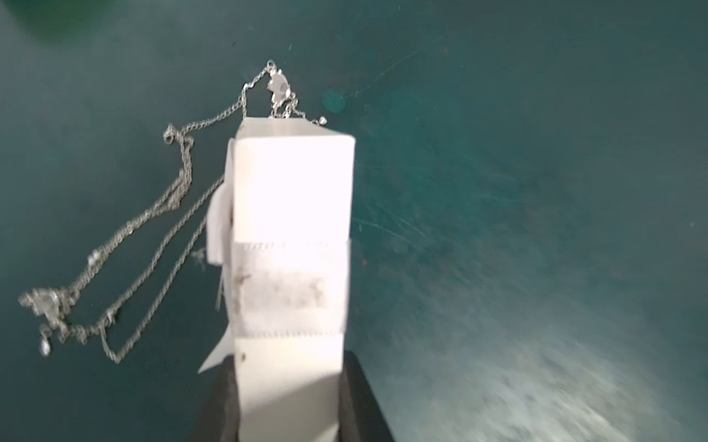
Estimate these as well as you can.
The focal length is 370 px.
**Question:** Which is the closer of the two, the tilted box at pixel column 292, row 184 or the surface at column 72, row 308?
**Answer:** tilted box at pixel column 292, row 184

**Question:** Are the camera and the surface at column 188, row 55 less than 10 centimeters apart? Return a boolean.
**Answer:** False

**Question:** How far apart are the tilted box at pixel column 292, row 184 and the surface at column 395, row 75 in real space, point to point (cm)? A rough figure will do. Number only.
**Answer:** 16

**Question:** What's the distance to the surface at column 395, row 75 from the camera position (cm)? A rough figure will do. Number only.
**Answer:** 20

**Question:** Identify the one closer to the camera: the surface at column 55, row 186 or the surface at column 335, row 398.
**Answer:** surface at column 335, row 398

